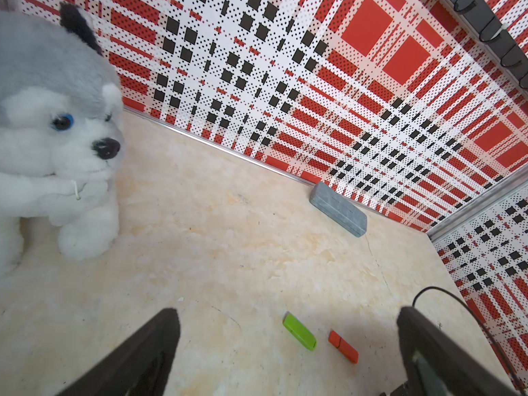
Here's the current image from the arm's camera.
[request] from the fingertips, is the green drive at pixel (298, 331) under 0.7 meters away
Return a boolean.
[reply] True
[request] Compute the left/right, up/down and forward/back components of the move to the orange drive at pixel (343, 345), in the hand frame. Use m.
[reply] Head 0.092 meters to the right, 0.291 meters down and 0.162 meters forward.
